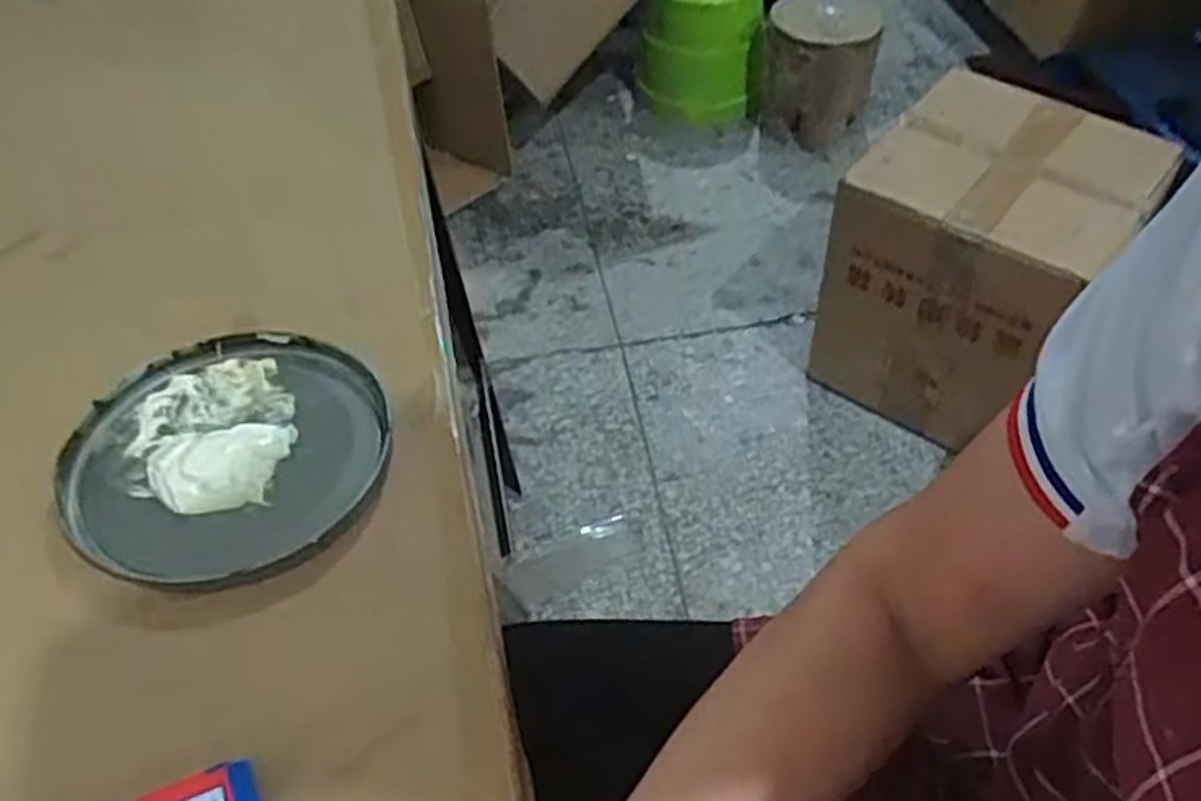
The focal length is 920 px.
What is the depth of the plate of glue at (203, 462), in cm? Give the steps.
Edges: (57, 460), (389, 460)
Physical size: about 18.0 cm
Size in the image = 389 - 57 = 332 px
Depth = focal length * physical size / size in the image = 920 * 18.0 / 332 = 49.9 cm
